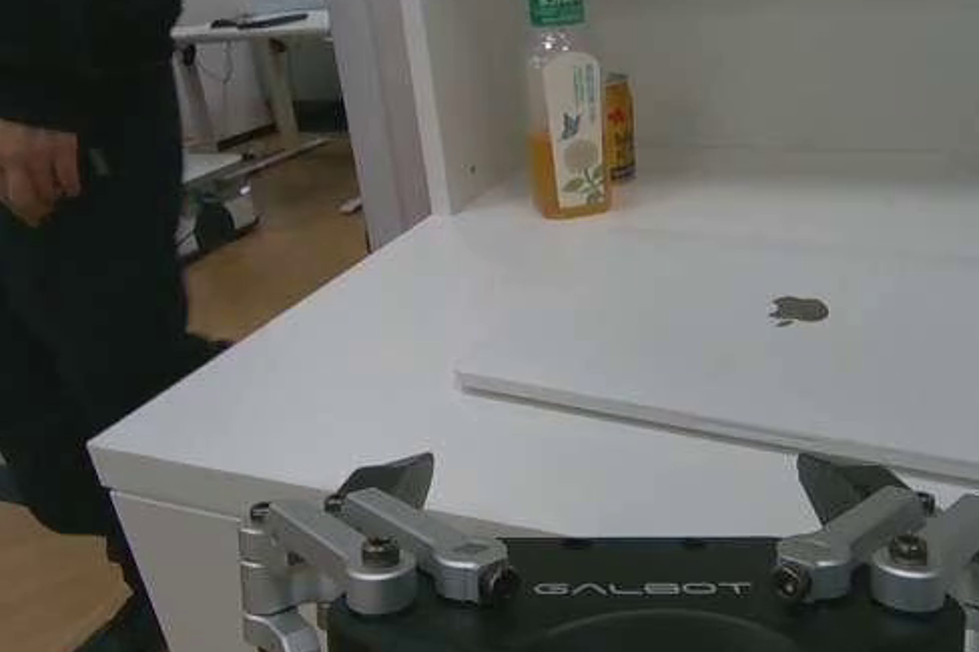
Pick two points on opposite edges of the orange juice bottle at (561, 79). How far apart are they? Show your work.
Actual size ≈ 5.4 cm
Edge pixels: (529, 82), (601, 77)
Size in pixels = √((601 - 529)² + (82 - 77)²) = 72 px
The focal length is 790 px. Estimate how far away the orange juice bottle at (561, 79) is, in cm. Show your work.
Distance from the camera = focal length × actual size / size in pixels = 790 × 5.4 / 72 = 59.2 cm
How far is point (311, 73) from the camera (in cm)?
463.6
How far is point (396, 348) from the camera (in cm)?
44.4
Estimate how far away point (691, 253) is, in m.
0.508
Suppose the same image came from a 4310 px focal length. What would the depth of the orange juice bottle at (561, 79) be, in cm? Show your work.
Distance from the camera = focal length × actual size / size in pixels = 4310 × 5.4 / 72 = 323.2 cm
